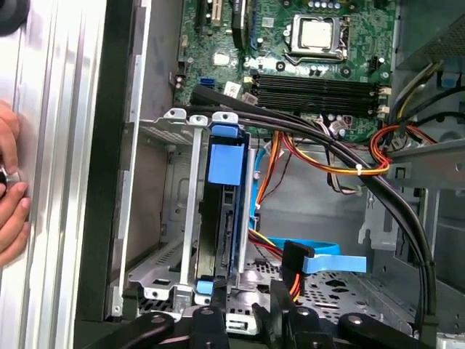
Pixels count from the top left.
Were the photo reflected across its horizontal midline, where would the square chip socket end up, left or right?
Right.
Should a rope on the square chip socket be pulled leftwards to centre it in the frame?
Yes.
